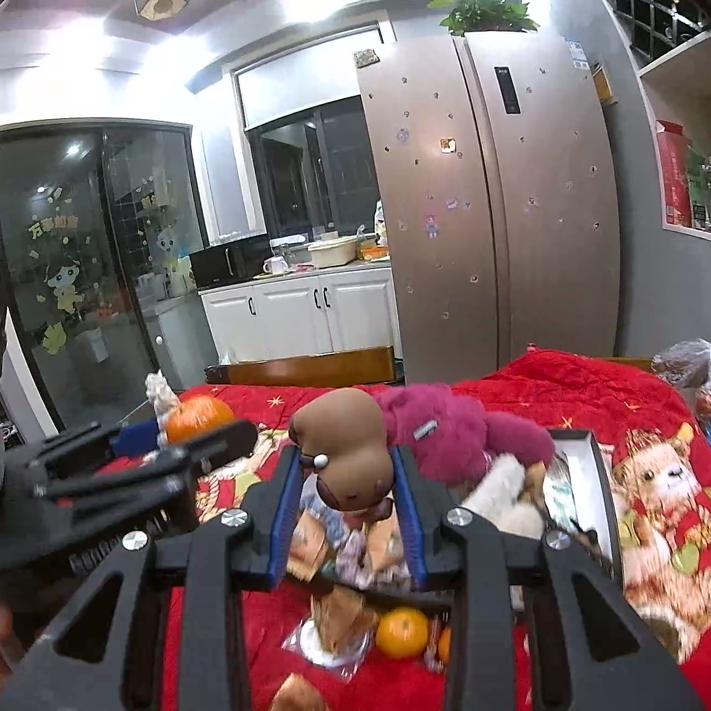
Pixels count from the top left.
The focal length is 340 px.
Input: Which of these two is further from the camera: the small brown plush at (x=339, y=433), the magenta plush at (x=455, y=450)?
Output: magenta plush
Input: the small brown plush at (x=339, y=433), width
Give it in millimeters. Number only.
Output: 26
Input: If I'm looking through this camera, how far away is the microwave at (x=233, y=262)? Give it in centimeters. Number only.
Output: 188.5
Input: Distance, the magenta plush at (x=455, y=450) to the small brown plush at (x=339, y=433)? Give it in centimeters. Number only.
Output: 17.3
